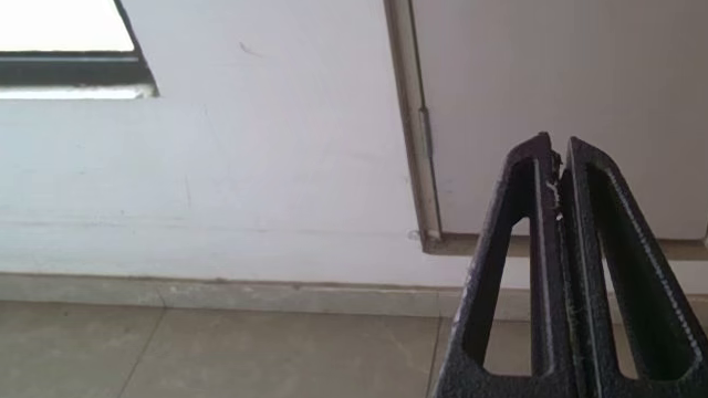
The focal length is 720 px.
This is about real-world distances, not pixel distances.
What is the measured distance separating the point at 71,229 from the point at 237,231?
0.36 metres

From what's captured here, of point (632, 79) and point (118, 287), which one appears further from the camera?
point (118, 287)

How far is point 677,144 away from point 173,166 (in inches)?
35.41

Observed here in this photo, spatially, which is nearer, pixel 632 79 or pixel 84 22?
pixel 632 79

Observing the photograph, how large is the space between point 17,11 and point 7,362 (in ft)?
2.48

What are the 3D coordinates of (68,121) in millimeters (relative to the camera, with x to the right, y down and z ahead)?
(-491, -139, 1389)

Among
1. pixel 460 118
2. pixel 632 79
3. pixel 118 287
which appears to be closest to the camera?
pixel 632 79

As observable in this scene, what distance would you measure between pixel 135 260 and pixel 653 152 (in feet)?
3.54

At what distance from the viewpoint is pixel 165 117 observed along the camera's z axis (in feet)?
4.35

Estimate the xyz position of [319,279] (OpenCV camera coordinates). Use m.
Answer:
(-0.066, 0.164, 1.535)

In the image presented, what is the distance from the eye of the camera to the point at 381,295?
4.966ft

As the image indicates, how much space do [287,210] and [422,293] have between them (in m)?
0.32

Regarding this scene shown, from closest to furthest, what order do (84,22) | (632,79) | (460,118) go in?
(632,79) < (460,118) < (84,22)

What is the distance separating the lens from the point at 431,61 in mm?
1150

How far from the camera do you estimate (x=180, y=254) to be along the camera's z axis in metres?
1.58

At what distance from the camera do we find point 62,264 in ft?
5.58

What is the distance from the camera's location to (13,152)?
1.48 m

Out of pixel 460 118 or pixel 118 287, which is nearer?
pixel 460 118

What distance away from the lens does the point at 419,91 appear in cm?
119.4

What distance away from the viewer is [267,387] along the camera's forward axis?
1.48m

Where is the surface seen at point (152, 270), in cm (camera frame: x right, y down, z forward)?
(-41.6, 15.0, 164.1)

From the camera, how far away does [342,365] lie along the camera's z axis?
147.9 centimetres

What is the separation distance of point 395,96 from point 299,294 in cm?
56.3
